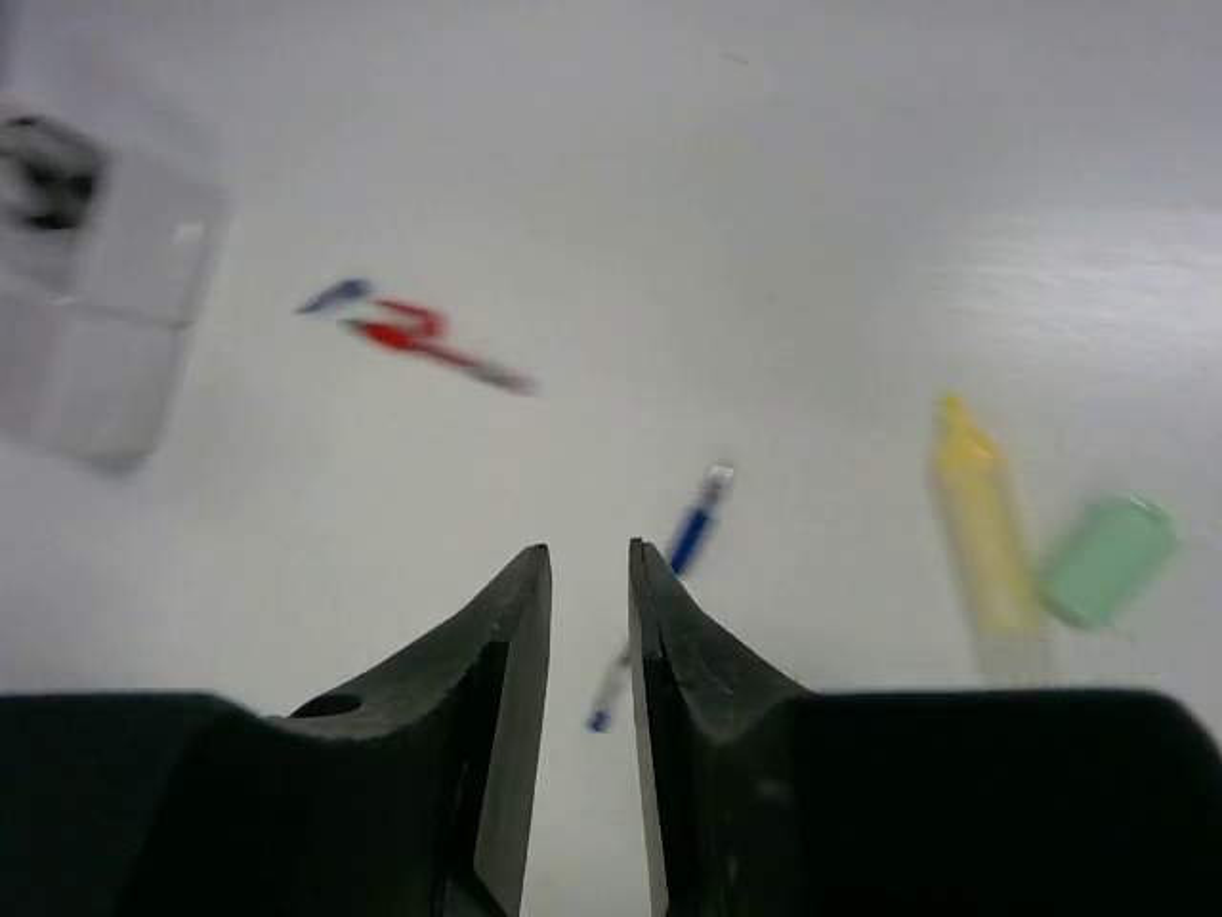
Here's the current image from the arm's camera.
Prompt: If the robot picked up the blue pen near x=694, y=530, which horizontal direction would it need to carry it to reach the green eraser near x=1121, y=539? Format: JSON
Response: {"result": "right"}

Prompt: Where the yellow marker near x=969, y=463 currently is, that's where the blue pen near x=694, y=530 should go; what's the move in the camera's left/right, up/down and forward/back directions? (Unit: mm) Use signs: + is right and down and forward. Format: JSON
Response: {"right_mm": 94, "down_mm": -28, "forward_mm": -49}

